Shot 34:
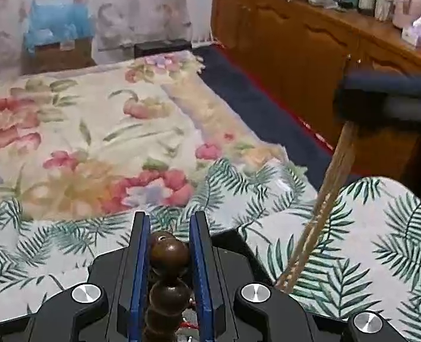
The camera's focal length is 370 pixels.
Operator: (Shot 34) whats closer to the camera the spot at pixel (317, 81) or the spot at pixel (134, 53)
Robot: The spot at pixel (317, 81) is closest.
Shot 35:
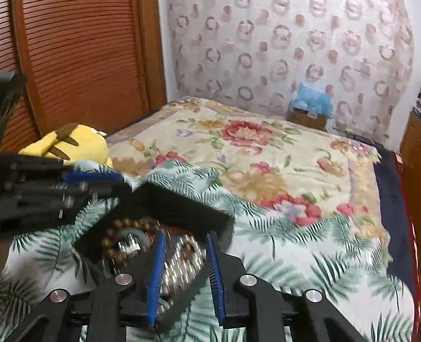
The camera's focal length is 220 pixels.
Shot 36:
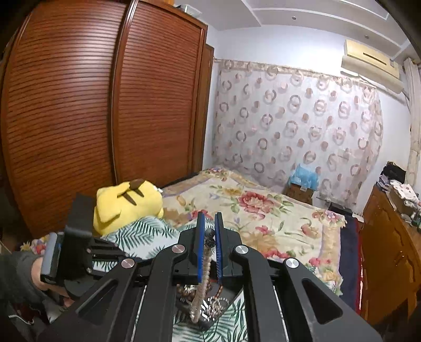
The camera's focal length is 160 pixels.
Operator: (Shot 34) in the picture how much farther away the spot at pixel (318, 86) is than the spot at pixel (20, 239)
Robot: Estimated 1.0 metres.
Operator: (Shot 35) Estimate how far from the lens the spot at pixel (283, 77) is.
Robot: It's 1.7 metres away.
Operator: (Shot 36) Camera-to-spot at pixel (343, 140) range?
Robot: Its depth is about 1.4 metres.
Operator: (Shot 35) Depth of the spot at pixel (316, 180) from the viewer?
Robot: Roughly 0.8 metres from the viewpoint.
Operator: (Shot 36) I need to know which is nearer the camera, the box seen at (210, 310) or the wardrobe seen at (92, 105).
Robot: The box, I think.
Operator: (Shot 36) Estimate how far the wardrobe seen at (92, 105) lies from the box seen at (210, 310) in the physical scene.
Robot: Just about 1.0 metres.
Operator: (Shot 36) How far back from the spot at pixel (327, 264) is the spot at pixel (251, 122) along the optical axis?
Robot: Roughly 1.4 metres farther from the camera.
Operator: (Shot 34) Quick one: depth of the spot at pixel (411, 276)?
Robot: It's about 0.4 metres away.
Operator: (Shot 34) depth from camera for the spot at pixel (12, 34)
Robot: Its depth is about 1.7 metres.
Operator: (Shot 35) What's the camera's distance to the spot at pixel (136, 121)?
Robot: Maybe 1.2 metres.
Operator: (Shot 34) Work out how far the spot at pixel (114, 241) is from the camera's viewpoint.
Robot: 0.7 metres, roughly.
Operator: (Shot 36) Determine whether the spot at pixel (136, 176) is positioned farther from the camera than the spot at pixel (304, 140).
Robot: no
